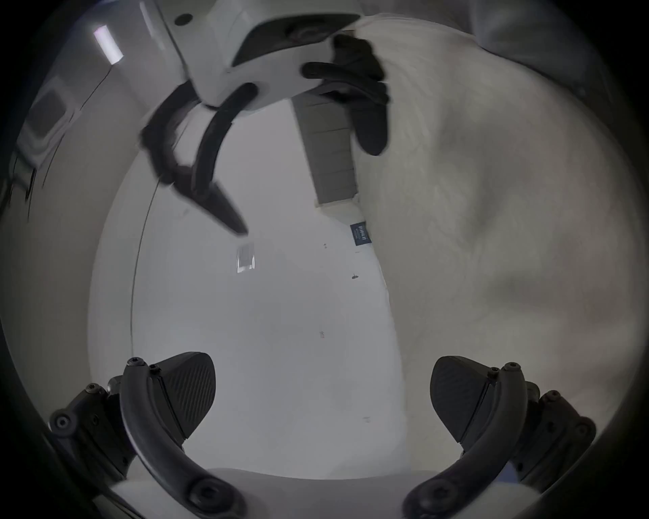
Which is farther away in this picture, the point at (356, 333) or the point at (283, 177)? Probably the point at (283, 177).
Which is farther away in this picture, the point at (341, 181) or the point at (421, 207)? Probably the point at (341, 181).
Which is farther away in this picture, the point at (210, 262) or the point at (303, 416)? Probably the point at (210, 262).
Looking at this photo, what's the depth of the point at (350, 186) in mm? About 1241 millimetres from the camera.
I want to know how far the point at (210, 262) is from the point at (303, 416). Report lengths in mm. I get 1406 millimetres.
